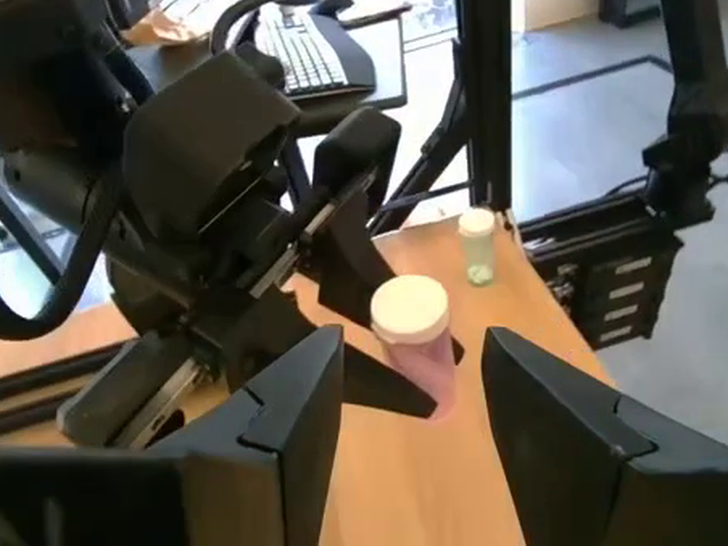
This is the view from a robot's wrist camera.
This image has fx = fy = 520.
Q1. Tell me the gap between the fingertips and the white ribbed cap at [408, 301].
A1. 7.2 centimetres

